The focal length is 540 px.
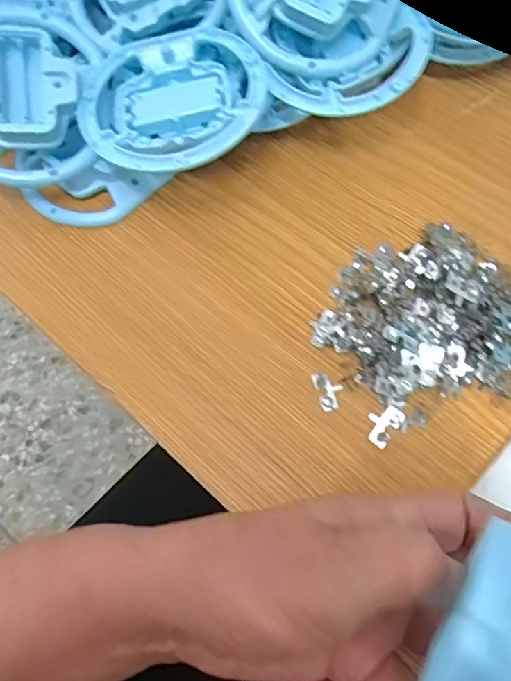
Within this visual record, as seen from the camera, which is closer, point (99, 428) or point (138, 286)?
point (138, 286)

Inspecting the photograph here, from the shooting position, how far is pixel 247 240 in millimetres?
325

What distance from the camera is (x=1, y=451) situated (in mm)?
1075

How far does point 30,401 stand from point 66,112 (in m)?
0.917

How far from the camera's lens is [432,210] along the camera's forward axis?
33.2cm

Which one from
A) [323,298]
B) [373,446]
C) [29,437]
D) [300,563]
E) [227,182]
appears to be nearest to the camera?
[300,563]

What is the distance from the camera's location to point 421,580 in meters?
0.173

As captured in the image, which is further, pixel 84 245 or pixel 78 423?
pixel 78 423

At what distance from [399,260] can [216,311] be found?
10.8cm

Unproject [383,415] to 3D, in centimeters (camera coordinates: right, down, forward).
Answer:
(6.6, 3.9, 28.1)

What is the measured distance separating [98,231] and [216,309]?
0.306 ft

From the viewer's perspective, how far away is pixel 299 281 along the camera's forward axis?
1.030 ft

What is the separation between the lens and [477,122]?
1.147 ft

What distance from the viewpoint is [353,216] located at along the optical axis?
1.083 feet

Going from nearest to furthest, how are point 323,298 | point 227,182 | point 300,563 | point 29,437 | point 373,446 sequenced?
1. point 300,563
2. point 373,446
3. point 323,298
4. point 227,182
5. point 29,437

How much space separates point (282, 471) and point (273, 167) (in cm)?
18.9

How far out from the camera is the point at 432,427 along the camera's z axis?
0.919ft

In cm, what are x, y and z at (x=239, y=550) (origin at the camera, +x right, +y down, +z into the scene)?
(-0.6, 7.4, 19.1)

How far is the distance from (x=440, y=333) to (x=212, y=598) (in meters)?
0.180

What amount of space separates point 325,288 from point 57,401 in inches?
36.47

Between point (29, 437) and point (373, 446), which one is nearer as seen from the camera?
point (373, 446)

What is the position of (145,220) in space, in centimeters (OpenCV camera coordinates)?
(-6.9, -7.5, 33.9)

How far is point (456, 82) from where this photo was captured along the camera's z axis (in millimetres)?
363
